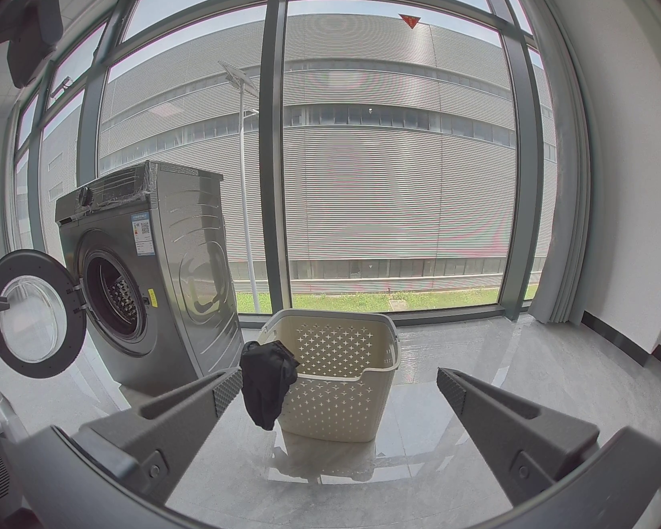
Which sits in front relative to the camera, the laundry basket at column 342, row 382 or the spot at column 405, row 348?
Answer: the laundry basket at column 342, row 382
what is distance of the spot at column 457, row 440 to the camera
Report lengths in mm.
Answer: ~476 millimetres
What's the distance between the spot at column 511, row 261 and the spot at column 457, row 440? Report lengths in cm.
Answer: ~115.3 centimetres
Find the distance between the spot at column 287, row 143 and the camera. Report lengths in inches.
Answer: ~36.3 inches
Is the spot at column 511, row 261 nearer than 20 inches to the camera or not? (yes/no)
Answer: no
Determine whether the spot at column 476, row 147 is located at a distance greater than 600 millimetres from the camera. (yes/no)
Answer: yes
